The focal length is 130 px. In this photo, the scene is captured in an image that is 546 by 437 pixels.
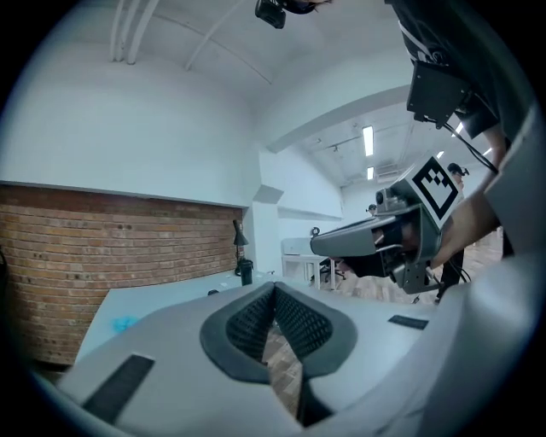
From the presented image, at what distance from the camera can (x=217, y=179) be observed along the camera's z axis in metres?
1.146

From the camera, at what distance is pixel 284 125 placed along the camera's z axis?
129.6 cm

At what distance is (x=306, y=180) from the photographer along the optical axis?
2878 mm

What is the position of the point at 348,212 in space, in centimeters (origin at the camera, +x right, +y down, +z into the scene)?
(357.9, -20.4, 558.2)

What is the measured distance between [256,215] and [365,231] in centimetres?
132.4

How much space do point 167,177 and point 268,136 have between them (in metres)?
1.208

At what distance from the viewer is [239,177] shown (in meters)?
1.364

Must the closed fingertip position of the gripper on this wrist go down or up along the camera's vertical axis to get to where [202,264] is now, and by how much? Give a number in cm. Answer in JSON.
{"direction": "down", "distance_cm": 38.2}

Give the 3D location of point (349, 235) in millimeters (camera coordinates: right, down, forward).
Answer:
(80, 21, 123)

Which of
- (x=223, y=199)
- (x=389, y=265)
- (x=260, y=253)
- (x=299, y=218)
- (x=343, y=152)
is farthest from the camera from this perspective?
(x=343, y=152)

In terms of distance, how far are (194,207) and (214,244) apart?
395mm

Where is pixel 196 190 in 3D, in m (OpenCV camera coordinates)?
(-0.640, -0.216, 0.979)

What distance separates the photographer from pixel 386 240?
108mm

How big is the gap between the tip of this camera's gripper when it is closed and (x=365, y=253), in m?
0.089

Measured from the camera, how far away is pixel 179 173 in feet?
2.867

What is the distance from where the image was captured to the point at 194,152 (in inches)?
38.79

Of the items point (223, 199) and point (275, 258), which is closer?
point (223, 199)

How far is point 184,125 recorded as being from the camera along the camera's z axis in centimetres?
90.6

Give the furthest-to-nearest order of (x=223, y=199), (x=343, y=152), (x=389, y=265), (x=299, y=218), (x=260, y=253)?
(x=343, y=152) > (x=299, y=218) > (x=260, y=253) > (x=223, y=199) > (x=389, y=265)

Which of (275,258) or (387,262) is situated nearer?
(387,262)

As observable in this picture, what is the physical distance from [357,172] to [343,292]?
4778mm

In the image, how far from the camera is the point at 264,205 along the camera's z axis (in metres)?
1.539

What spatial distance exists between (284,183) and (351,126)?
2436 millimetres

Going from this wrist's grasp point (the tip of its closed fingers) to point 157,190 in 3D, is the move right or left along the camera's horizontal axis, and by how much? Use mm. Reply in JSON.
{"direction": "left", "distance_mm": 841}

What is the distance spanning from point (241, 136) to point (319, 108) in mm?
971

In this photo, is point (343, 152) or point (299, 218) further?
point (343, 152)

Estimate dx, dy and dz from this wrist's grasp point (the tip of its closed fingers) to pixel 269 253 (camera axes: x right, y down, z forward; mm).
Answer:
(-51, 382, 1343)
